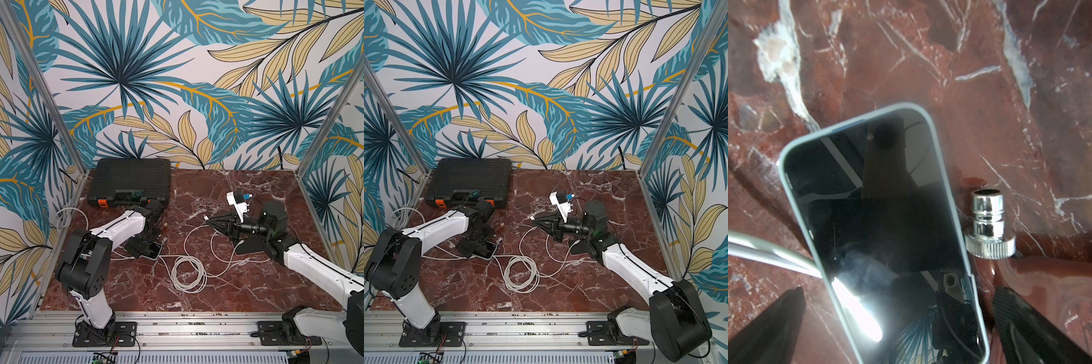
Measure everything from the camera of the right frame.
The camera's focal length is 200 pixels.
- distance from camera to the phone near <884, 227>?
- 4.0 inches
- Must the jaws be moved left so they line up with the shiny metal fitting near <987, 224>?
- nope
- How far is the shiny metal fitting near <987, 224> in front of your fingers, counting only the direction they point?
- 0.7 inches
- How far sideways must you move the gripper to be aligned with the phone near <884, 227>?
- left 0.3 inches
